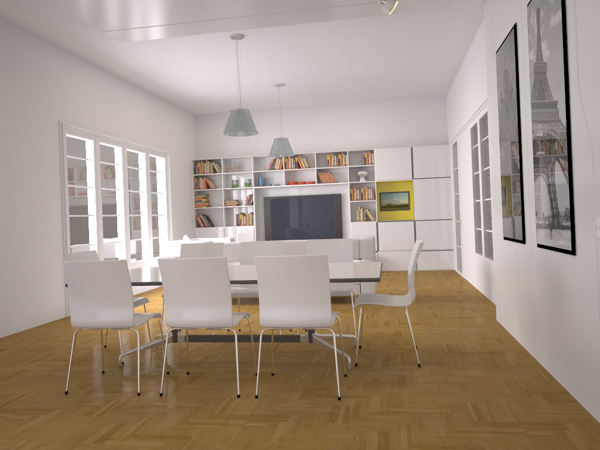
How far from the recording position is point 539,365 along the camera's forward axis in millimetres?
3844

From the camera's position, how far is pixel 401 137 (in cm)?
1076

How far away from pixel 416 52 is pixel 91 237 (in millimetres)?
5388

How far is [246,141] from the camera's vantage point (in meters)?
11.3

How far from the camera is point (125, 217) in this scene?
8.26 m

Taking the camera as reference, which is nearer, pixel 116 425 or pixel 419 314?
pixel 116 425

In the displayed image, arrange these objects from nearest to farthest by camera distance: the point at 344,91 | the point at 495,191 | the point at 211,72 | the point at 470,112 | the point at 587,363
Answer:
the point at 587,363
the point at 495,191
the point at 470,112
the point at 211,72
the point at 344,91

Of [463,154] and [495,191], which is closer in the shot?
[495,191]

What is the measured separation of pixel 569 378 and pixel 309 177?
8111 mm

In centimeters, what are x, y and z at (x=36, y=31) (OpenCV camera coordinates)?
(-314, -218, 620)

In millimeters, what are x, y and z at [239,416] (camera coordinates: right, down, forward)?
(-359, 1198, 3078)

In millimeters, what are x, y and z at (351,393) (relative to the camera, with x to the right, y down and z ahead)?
(339, 1172, 3394)

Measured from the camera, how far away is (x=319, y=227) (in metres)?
10.9

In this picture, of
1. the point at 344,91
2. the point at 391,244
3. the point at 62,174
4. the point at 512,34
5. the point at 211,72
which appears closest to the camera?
the point at 512,34

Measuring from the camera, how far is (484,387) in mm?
3420

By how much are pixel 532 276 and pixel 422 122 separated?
713cm

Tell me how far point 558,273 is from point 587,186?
0.78m

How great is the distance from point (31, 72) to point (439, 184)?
23.9ft

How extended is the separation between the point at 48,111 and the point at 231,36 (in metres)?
2.46

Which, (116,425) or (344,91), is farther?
(344,91)

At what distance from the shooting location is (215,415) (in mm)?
3100

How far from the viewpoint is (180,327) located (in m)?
3.50

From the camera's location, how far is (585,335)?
2938 mm
